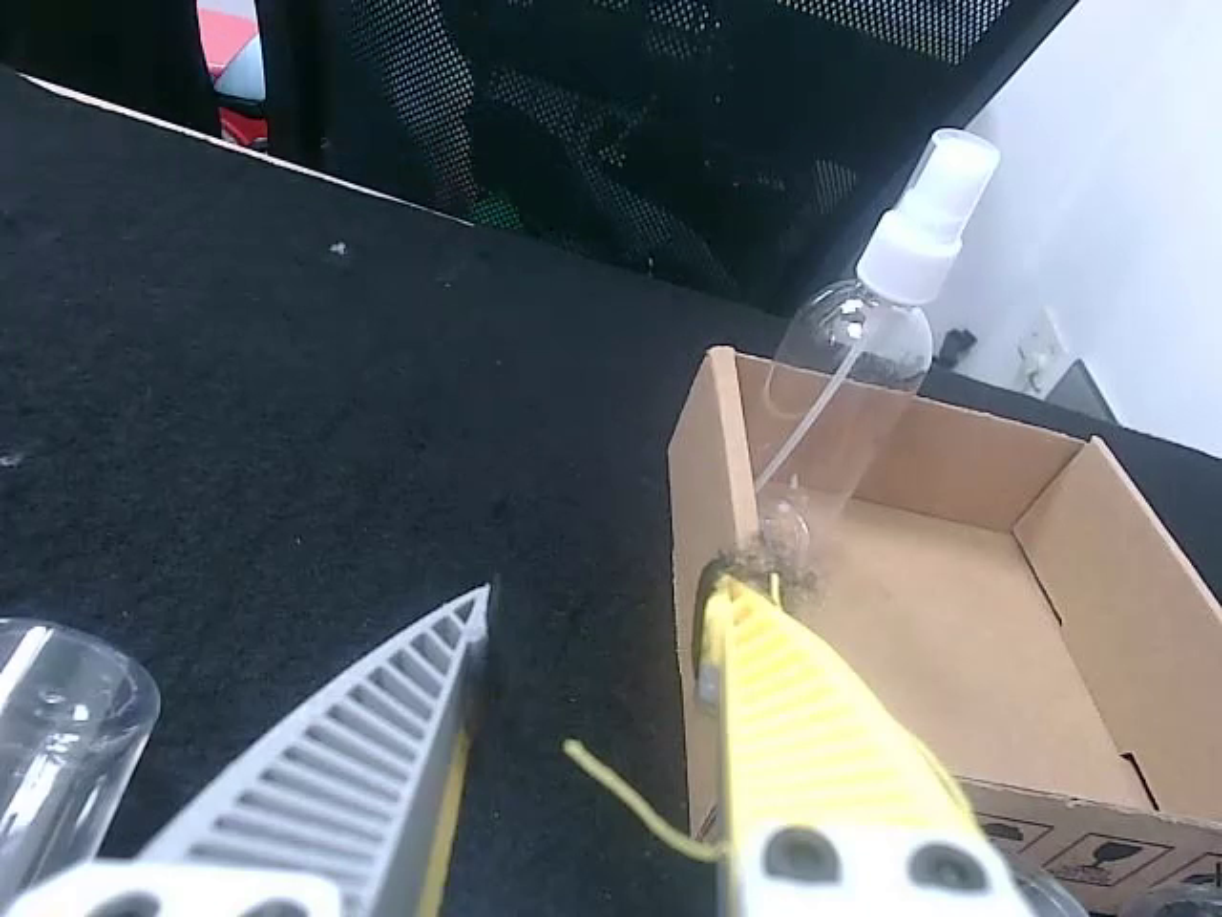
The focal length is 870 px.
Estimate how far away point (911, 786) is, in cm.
8.5
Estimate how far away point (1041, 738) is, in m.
0.28
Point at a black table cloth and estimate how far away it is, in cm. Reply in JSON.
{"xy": [308, 409], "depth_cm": 30.7}
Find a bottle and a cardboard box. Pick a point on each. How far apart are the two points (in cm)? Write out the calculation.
Bottle: pixel (821, 425), depth ≈ 26.8 cm
Cardboard box: pixel (1041, 639), depth ≈ 31.5 cm
Gap in the image plane ≈ 11.9 cm
Depth gap = 31.5 - 26.8 = 4.7 cm
Straight-line distance = sqrt(gap in the image plane^2 + depth gap^2) = sqrt(11.9^2 + 4.7^2) = 12.8 cm
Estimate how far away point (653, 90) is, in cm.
55.3
